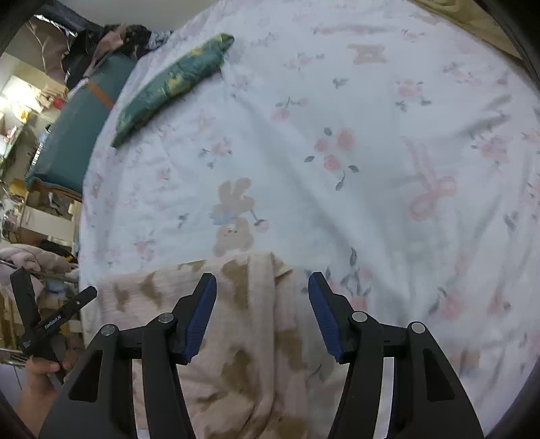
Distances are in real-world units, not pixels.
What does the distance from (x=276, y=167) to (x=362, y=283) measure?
12.2cm

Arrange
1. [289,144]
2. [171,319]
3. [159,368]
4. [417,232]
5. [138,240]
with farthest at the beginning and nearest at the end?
[138,240] → [289,144] → [417,232] → [171,319] → [159,368]

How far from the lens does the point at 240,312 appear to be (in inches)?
5.72

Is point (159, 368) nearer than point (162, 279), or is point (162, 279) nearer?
point (159, 368)

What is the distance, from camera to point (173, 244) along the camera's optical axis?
0.222 m

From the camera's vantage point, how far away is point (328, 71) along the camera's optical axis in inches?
7.28

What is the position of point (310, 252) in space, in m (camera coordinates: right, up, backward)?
(0.030, -0.025, -0.154)

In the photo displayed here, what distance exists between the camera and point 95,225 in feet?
1.119

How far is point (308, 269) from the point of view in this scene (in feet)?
0.495

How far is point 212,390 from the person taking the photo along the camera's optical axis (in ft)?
0.447

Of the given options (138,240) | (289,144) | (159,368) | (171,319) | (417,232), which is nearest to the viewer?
(159,368)

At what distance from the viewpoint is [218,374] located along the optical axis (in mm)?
137

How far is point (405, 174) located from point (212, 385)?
0.237 metres

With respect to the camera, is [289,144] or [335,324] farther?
[289,144]

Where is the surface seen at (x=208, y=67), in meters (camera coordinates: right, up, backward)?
(-0.103, 0.263, -0.279)

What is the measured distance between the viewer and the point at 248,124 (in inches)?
8.64

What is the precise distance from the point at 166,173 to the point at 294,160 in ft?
0.625

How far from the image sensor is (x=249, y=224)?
0.609 ft

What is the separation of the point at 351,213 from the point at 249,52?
0.306 m

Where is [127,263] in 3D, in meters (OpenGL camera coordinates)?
(-0.212, -0.064, -0.253)

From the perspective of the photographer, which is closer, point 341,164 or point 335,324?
point 335,324

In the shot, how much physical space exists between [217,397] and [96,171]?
1.821ft

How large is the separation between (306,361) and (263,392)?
0.040 metres
